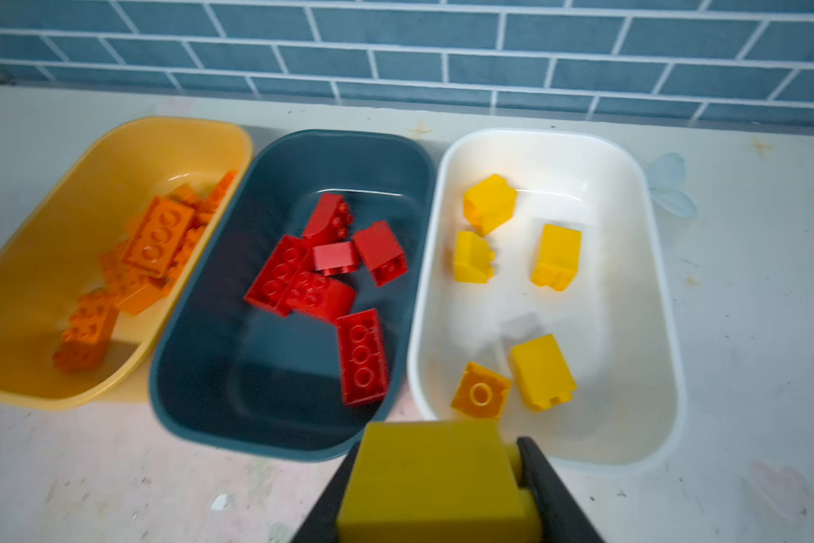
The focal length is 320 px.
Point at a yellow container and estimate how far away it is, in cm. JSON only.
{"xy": [159, 152], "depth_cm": 33.4}
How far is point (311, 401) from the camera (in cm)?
25.3
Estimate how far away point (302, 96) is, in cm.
45.8
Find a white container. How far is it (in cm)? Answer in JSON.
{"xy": [577, 178], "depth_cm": 30.9}
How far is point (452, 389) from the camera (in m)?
0.249
